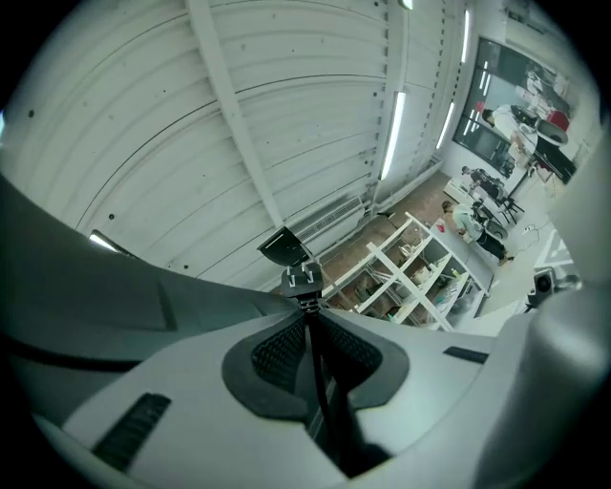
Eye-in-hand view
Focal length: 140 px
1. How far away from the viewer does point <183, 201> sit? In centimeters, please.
~101.8 centimeters
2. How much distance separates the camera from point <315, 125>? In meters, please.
~1.231 meters
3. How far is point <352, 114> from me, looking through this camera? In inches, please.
~51.6 inches
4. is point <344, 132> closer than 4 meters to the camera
yes
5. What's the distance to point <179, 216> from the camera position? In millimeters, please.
~1067 millimeters
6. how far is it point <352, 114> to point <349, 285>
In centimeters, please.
~241.9 centimeters
